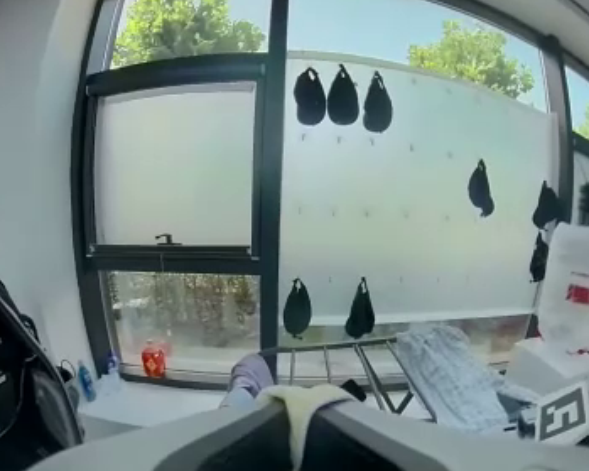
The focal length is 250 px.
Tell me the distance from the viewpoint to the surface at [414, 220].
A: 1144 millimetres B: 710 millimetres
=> A: 1144 millimetres
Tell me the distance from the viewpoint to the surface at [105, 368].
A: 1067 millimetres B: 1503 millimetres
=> A: 1067 millimetres
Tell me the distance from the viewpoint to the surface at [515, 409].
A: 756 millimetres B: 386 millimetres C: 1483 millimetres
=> B: 386 millimetres
